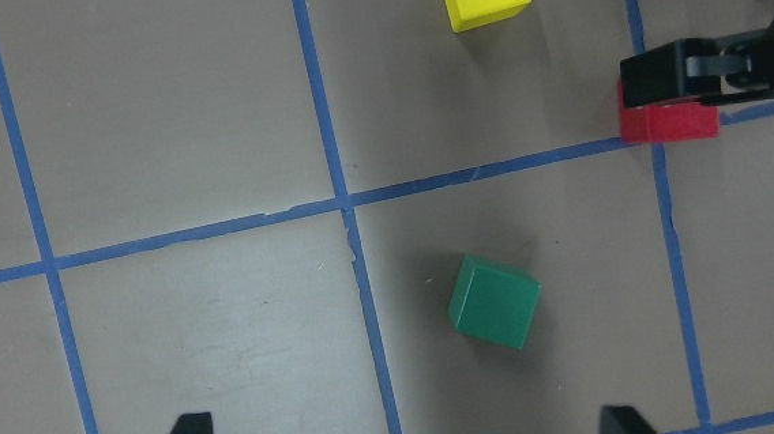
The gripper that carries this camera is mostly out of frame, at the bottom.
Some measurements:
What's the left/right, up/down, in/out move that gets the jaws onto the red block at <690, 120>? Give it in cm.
In the end effector's own frame, reaching the red block at <690, 120> takes a move of 21.5 cm right, 7.9 cm up and 28.2 cm forward.
